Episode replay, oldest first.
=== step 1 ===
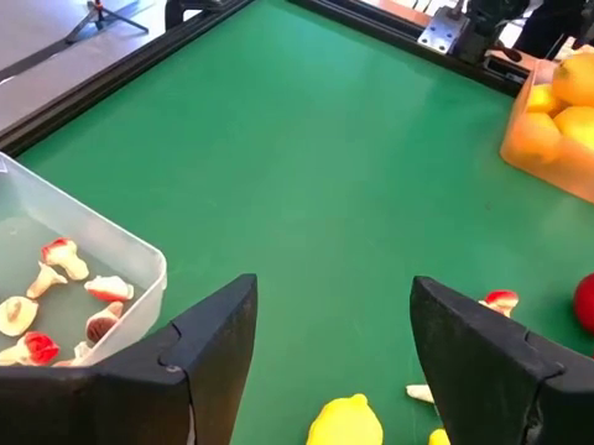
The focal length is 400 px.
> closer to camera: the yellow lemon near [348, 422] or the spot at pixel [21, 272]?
The yellow lemon near [348, 422].
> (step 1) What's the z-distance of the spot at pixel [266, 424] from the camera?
0.283 m.
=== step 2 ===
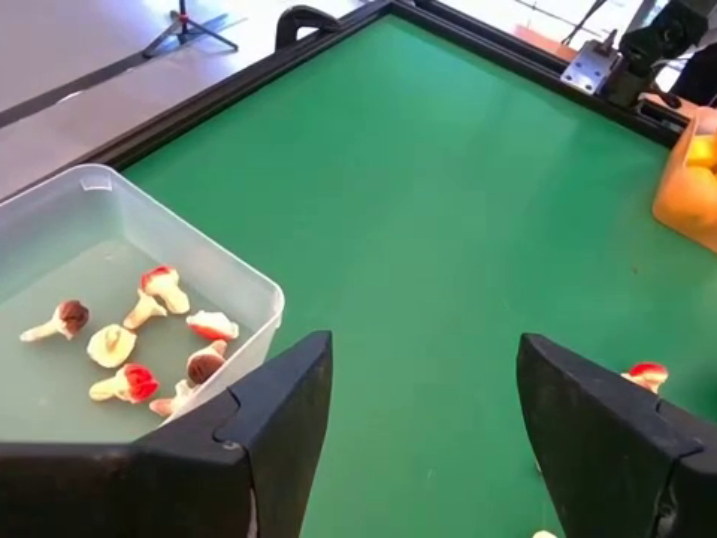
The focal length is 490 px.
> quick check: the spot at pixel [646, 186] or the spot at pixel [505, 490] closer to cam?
The spot at pixel [505, 490].
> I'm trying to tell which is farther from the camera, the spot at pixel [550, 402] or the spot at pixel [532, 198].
The spot at pixel [532, 198].
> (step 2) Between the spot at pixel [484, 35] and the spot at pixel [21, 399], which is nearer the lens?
The spot at pixel [21, 399].
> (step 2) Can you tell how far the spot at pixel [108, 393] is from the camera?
0.301 m.
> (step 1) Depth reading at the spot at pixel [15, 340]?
0.279 m.
